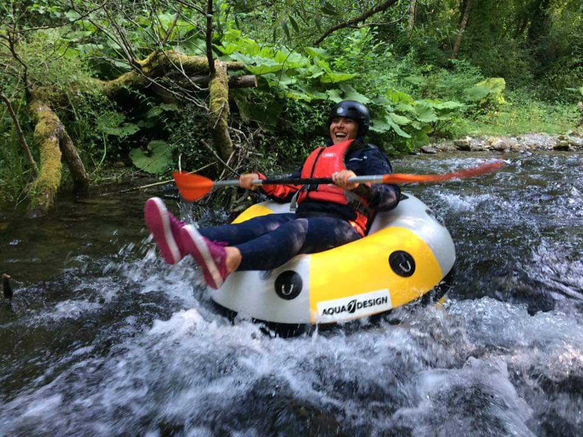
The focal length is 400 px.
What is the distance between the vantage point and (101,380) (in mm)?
1723

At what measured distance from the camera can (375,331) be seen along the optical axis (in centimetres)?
200

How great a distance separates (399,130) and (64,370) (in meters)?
5.94

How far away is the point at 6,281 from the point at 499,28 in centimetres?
1767

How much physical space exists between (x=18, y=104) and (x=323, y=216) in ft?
11.3

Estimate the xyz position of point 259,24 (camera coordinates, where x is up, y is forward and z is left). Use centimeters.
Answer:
(282, 588, 46)

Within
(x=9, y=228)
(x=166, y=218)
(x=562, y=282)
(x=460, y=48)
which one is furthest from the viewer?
(x=460, y=48)

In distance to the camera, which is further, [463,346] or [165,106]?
[165,106]

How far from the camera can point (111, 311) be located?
88.9 inches

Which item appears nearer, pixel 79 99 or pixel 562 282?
pixel 562 282

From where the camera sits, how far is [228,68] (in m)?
4.73

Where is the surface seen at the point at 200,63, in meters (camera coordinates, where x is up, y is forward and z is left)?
(1.73, 4.51, 1.02)

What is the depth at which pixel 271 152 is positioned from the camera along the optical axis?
17.3 ft

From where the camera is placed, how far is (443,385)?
174 centimetres

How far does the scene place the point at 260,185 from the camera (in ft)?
8.60

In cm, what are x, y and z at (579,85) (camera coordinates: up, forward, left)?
(447, 1360, -968)

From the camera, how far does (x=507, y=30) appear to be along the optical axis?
51.6 ft

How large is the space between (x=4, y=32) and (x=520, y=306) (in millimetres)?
4569

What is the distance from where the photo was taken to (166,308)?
7.63 ft

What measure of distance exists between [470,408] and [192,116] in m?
3.79

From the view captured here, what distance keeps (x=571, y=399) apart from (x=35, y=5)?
17.3 ft

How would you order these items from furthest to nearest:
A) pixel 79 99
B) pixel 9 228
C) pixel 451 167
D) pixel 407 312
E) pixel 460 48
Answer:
pixel 460 48
pixel 451 167
pixel 79 99
pixel 9 228
pixel 407 312

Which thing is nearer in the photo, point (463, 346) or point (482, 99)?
point (463, 346)
